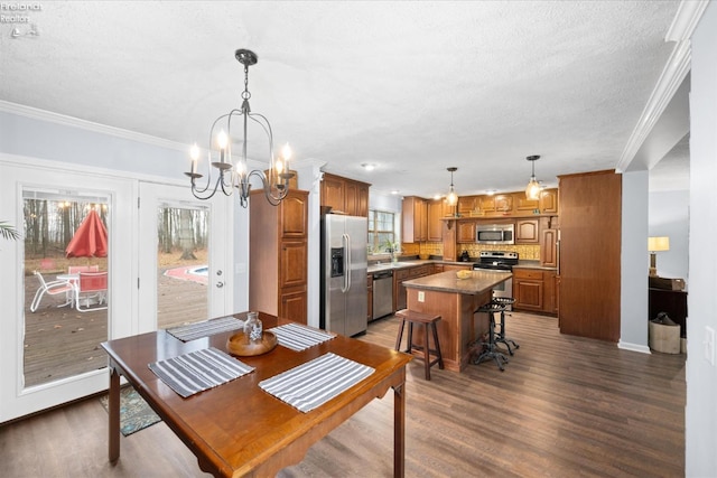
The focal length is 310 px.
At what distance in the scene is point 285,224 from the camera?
12.0 ft

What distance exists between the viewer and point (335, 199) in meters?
4.70

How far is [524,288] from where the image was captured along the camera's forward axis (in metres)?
5.87

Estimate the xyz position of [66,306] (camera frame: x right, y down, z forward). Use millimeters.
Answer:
(-2594, 598, 2730)

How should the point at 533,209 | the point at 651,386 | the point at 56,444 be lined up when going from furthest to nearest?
the point at 533,209
the point at 651,386
the point at 56,444

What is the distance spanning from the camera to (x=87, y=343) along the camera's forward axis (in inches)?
113

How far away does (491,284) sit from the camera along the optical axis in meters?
3.60

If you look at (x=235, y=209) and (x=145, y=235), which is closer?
(x=145, y=235)

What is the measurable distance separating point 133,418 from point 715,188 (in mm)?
3694

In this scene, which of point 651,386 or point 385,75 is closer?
point 385,75

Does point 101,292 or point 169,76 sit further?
point 101,292

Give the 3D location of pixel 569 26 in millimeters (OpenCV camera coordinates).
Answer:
(996, -1004, 1449)

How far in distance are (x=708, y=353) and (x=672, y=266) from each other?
706cm

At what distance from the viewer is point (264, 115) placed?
8.26ft

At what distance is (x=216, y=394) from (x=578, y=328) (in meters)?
4.98

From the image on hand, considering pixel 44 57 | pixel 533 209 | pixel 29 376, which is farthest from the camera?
pixel 533 209

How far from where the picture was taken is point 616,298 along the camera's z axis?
4145 mm

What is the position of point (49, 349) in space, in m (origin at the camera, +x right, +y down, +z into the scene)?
(-2.73, 0.98, 2.72)

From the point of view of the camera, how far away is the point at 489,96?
2.17 metres

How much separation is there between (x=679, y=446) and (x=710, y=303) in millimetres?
1815

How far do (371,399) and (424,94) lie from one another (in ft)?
6.33

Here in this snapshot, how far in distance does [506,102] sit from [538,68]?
1.46 feet

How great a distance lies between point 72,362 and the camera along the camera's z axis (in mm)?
2764
